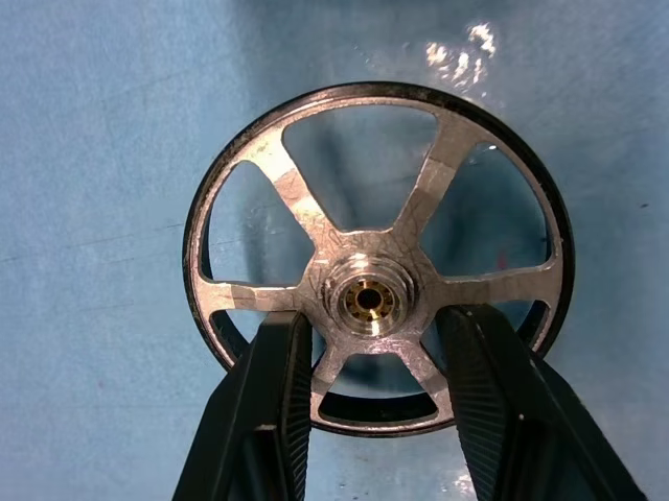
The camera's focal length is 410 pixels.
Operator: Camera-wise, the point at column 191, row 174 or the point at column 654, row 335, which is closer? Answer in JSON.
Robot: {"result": "point at column 654, row 335"}
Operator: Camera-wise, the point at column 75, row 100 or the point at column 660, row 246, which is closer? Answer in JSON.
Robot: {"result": "point at column 660, row 246"}
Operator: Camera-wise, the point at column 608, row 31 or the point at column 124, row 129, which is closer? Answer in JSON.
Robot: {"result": "point at column 608, row 31"}
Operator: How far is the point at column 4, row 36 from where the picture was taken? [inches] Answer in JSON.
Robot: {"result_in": 5.9}
